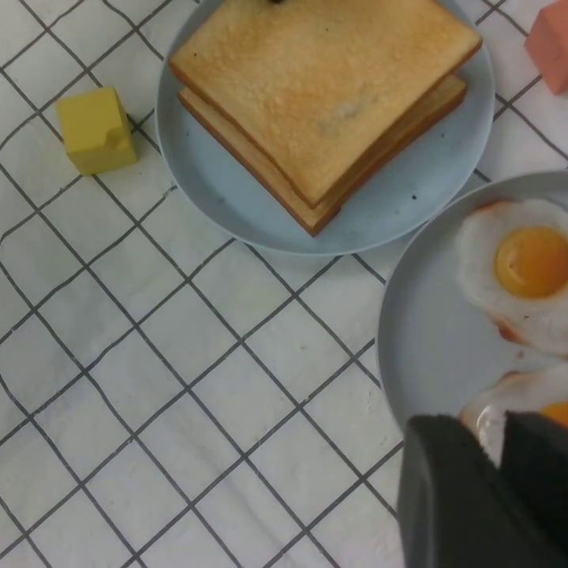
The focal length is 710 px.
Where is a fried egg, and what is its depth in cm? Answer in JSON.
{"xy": [529, 265], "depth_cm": 37.2}
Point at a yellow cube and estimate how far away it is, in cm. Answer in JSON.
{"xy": [91, 113], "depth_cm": 40.8}
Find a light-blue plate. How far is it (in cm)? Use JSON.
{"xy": [427, 172], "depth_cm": 40.1}
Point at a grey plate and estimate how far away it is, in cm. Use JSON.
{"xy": [446, 356], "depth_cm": 37.7}
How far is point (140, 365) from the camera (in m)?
0.40
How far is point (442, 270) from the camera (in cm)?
38.5
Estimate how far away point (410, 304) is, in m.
0.38
